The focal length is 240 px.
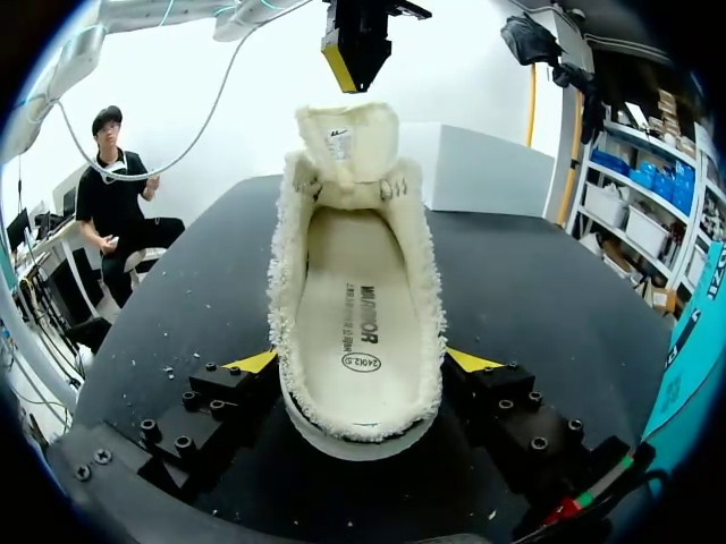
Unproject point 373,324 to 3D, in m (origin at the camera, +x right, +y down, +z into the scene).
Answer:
(0.005, 0.027, 0.116)

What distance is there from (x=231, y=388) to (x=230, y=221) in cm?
31.2

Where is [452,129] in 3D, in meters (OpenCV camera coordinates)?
(0.131, -0.208, 0.296)

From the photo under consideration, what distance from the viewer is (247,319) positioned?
0.502 feet

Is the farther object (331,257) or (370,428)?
(331,257)

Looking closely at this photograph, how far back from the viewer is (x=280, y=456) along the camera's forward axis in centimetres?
8.0

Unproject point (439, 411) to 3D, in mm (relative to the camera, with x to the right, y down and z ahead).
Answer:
(39, 74, 104)

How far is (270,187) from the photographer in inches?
18.85

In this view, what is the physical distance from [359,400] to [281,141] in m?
1.507

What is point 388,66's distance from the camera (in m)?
1.096

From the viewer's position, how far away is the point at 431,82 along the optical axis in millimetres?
1159

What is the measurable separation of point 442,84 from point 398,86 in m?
0.309

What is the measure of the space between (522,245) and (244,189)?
553mm

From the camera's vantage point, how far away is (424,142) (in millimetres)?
350

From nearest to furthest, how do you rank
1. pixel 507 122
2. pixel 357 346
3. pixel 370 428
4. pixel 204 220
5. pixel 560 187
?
pixel 370 428, pixel 357 346, pixel 204 220, pixel 507 122, pixel 560 187

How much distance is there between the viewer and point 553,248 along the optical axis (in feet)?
0.925

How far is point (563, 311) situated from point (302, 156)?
0.247 meters

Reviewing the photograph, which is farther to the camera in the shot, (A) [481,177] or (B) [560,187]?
(B) [560,187]

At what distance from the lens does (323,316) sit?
4.61 inches

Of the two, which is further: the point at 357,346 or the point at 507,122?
the point at 507,122

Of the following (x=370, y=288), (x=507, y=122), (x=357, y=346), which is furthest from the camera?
(x=507, y=122)

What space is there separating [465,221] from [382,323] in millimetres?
280

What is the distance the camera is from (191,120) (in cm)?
98.7
